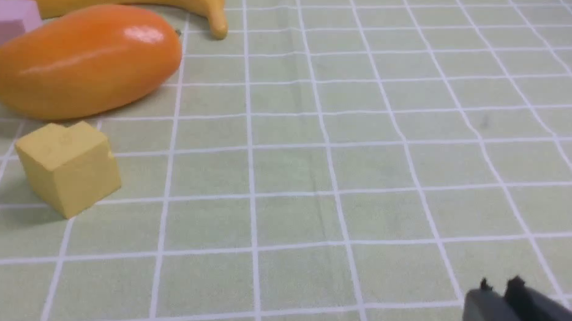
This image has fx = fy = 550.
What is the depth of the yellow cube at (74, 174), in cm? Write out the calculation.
Physical span ≈ 4.8 cm
Edge pixels: (49, 124), (90, 205)
Span in the image = √((90 − 49)² + (205 − 124)²) = 91 px
Depth = focal length × physical span / span in the image = 550 × 4.8 / 91 = 29.0 cm
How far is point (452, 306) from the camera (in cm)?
25.8
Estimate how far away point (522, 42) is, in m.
0.438
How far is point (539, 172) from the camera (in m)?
0.327
